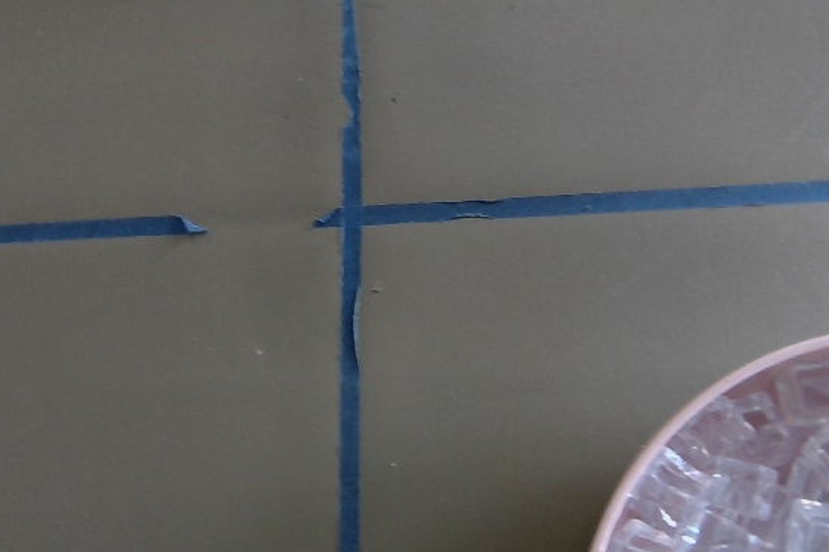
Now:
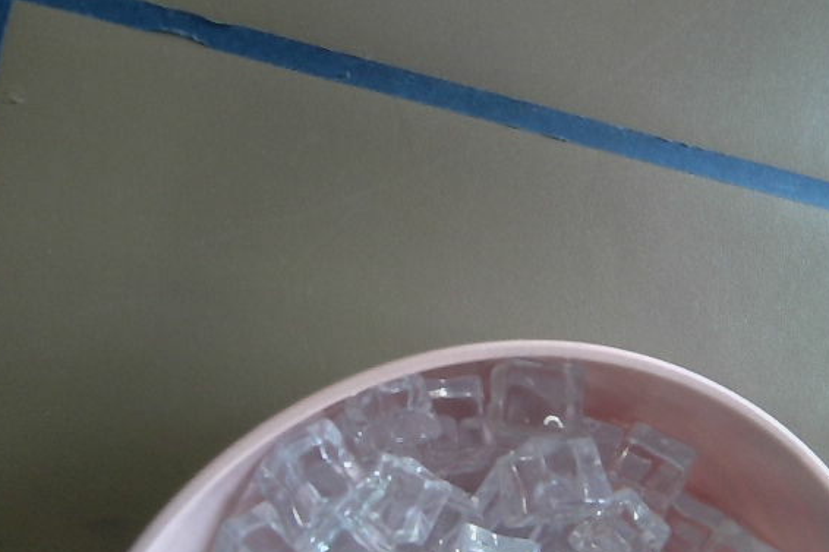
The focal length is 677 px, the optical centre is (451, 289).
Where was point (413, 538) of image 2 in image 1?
[760, 516]
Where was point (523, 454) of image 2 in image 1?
[824, 436]
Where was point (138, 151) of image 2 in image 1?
[462, 300]
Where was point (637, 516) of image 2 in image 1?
out of view
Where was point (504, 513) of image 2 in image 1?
[824, 482]
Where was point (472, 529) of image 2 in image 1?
[803, 502]
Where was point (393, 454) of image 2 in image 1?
[723, 459]
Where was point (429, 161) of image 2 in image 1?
[664, 249]
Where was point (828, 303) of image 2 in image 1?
out of view
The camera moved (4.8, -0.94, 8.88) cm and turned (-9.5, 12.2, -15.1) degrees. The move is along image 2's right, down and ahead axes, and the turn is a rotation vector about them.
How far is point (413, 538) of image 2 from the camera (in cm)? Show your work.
In image 1: (760, 516)
Lens distortion: small
Without the rotation = (760, 516) rotated by (9.5, -12.2, 15.1) degrees = (543, 434)
Parallax in x = 543 - 413 = 130 px
Pixels from centre = 543 - 451 = 92 px
Depth = (focal length * move right - pixels from centre * move ahead) / parallax = (677 * 4.8 - 92 * 8.88) / 130 = (3249.6 - 816.96) / 130 = 2432.64 / 130 = 18.7 cm
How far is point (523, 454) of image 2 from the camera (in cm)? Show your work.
In image 1: (824, 436)
Lens distortion: small
Without the rotation = (824, 436) rotated by (9.5, -12.2, 15.1) degrees = (617, 379)
Parallax in x = 617 - 523 = 94 px
Pixels from centre = 617 - 451 = 166 px
Depth = (focal length * move right - pixels from centre * move ahead) / parallax = (677 * 4.8 - 166 * 8.88) / 94 = (3249.6 - 1474.08) / 94 = 1775.52 / 94 = 18.9 cm
